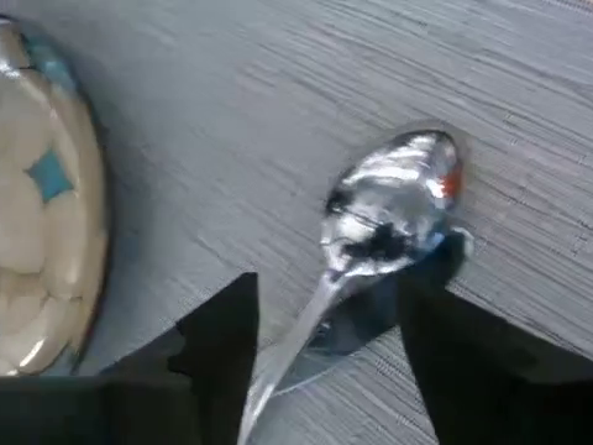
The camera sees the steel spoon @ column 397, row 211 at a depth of 14.2 centimetres.
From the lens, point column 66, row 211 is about 18.6 centimetres away.
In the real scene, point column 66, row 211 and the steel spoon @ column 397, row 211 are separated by 14.9 centimetres, point to point.
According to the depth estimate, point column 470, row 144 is 13.9 centimetres from the camera.
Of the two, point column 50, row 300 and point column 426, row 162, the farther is point column 50, row 300.
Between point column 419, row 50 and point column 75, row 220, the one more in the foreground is point column 419, row 50.
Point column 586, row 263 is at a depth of 12.4 centimetres.
